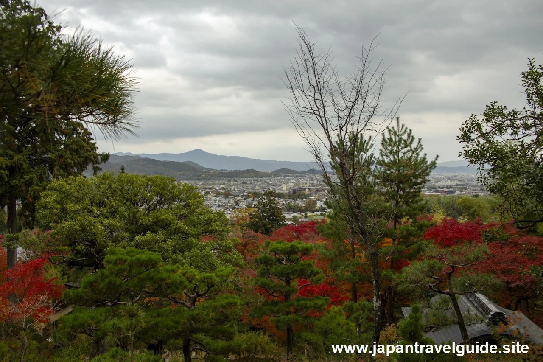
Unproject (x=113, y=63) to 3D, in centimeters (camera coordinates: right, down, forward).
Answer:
(-140, -104, 257)

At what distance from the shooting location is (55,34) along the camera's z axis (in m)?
2.06

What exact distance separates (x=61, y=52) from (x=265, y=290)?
6.38m

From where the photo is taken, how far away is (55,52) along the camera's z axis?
1977mm

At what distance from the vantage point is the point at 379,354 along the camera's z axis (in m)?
3.87

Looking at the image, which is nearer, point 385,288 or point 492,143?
point 492,143

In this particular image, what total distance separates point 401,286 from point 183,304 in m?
4.62

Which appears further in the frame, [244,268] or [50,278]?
[244,268]

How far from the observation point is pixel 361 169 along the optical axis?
5.23m

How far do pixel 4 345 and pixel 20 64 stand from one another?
7.53 m

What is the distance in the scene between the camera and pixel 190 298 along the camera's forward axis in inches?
212

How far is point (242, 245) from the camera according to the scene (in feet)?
49.1

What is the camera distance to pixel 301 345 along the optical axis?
7918 millimetres

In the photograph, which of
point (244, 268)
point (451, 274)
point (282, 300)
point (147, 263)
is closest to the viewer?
point (147, 263)

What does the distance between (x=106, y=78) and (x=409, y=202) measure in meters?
8.49

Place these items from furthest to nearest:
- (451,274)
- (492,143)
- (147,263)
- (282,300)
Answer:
(282,300) → (451,274) → (147,263) → (492,143)

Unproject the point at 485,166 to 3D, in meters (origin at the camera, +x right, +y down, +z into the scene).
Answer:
(2.97, -0.20, 4.02)

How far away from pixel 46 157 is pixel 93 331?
668 centimetres

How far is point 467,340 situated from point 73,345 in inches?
376

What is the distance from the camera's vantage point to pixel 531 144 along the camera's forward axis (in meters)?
3.52

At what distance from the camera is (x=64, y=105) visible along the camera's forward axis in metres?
2.29

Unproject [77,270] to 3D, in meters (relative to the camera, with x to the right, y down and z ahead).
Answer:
(-5.72, 2.63, 8.57)
